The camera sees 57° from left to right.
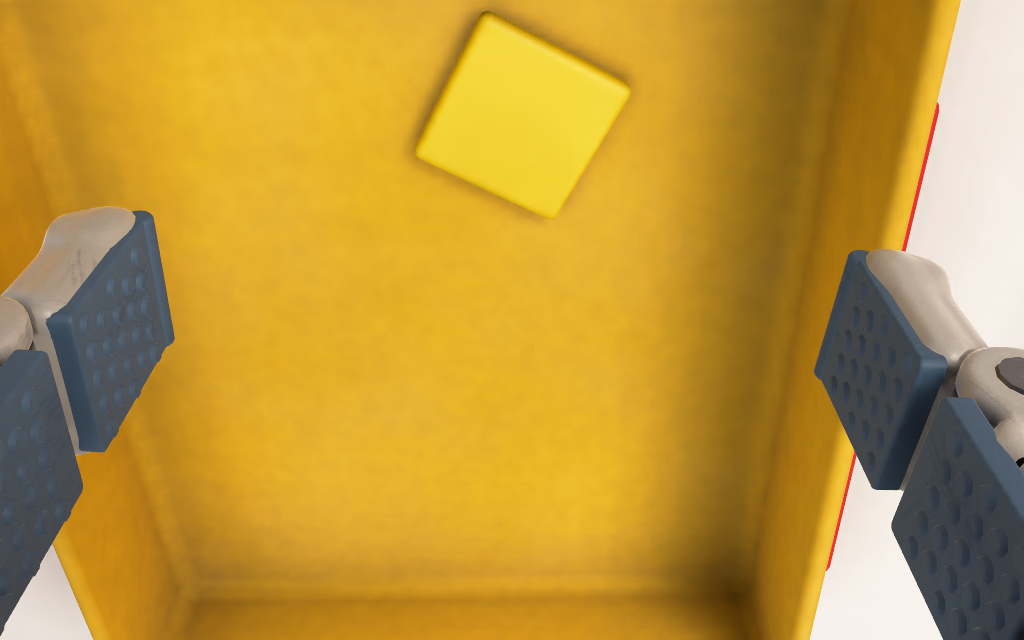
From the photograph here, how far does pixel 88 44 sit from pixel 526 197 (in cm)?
9.6

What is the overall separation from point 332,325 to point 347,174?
41 mm

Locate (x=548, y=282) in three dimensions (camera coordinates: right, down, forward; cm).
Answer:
(0.9, -0.9, 22.5)

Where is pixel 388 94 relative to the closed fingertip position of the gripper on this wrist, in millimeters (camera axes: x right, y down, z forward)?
(-24, -45, 59)

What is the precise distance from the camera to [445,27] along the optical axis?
0.626ft

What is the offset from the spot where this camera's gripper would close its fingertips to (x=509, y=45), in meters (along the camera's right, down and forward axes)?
(0.001, -0.052, 0.048)

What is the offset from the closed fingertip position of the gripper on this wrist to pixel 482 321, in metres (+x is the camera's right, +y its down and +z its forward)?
(-0.006, 0.003, 0.091)

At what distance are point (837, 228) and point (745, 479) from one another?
9.2 cm

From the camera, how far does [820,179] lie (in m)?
0.204

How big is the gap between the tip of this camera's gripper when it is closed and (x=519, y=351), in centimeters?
9.7

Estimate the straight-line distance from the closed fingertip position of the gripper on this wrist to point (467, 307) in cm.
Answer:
8.9

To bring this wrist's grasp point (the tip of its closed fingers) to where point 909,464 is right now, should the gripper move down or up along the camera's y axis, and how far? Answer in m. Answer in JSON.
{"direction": "down", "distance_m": 0.022}

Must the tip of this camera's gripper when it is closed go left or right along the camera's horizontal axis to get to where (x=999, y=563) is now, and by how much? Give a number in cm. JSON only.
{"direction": "right", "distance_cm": 5.2}

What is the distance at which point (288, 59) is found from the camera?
0.639 ft

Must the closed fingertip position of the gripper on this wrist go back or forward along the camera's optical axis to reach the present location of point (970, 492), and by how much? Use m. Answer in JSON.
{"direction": "back", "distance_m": 0.038}

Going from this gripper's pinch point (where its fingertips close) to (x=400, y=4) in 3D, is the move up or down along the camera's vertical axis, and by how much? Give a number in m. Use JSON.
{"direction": "up", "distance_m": 0.061}

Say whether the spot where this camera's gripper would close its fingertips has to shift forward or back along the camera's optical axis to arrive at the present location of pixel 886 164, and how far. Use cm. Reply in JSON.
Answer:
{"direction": "forward", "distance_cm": 2.6}

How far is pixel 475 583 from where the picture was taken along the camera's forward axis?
0.283 metres

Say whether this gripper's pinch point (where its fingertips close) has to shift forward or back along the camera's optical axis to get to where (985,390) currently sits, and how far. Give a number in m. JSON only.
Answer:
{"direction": "back", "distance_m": 0.031}

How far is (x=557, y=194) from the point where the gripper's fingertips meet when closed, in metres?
0.072
